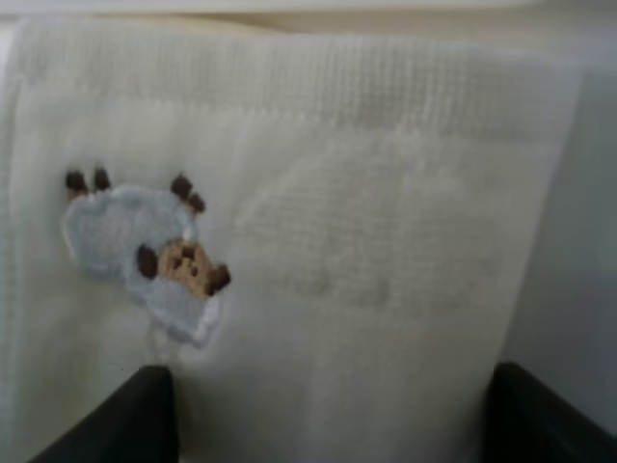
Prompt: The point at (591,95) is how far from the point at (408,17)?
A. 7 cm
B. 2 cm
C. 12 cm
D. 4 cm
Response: D.

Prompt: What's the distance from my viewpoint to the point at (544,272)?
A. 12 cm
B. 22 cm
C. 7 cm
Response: A.

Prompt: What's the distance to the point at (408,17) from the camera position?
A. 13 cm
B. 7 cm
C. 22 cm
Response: A.

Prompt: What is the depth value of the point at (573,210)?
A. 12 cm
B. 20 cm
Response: A.

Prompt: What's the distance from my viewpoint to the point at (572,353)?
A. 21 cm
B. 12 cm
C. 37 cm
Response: B.

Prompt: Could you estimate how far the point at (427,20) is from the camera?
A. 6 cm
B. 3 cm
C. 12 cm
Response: C.

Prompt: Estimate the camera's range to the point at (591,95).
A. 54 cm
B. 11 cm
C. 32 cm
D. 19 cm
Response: B.

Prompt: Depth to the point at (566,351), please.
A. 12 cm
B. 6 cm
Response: A.

